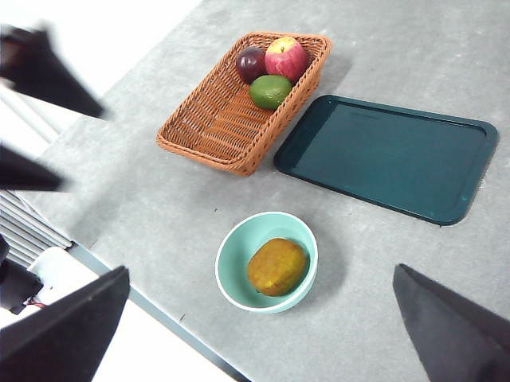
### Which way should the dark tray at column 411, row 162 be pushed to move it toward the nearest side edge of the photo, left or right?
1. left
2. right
2

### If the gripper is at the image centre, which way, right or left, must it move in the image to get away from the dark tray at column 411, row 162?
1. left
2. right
1

